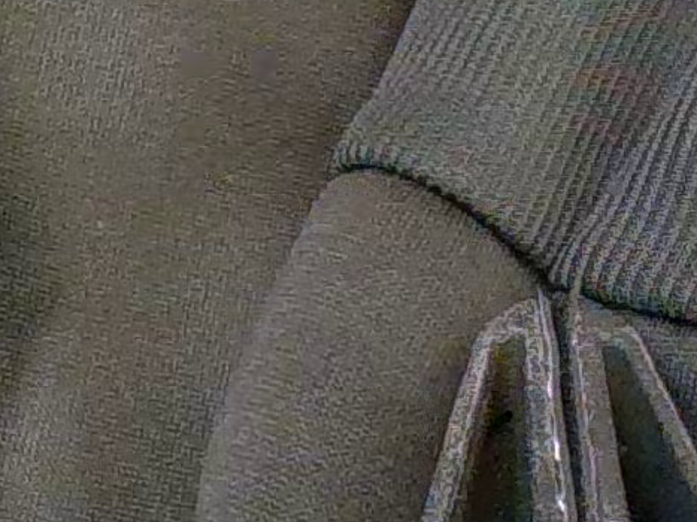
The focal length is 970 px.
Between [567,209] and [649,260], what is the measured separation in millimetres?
14

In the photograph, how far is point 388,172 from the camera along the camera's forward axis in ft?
0.458

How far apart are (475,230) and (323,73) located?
3.7 centimetres

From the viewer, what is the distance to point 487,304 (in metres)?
0.129

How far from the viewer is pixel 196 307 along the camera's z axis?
14.3 cm

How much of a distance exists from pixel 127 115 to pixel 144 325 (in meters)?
0.030

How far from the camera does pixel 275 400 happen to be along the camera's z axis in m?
0.127

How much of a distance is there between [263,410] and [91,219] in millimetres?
39

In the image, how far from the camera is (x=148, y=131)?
0.479 feet

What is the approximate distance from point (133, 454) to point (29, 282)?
27 millimetres

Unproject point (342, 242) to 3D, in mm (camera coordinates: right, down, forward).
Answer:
(0, -2, 136)

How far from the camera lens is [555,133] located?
135 millimetres

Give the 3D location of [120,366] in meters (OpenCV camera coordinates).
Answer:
(-0.031, 0.015, 0.139)

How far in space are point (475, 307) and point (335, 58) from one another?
0.048m

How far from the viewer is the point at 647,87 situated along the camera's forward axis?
136mm

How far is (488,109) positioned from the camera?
0.131 metres

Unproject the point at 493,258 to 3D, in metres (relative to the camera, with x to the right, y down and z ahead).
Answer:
(0.020, 0.000, 0.132)

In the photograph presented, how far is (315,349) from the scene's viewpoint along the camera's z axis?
0.422 feet
